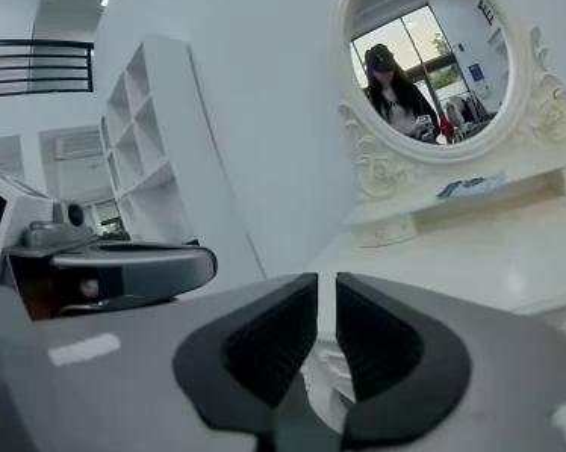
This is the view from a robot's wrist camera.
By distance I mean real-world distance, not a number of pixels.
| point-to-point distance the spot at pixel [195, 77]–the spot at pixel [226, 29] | 313 millimetres |
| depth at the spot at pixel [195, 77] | 1011 millimetres |
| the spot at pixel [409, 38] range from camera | 426 millimetres |
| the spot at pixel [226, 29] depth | 792 millimetres |
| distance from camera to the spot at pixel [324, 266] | 635 millimetres |
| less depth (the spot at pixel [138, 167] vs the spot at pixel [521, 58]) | the spot at pixel [521, 58] |
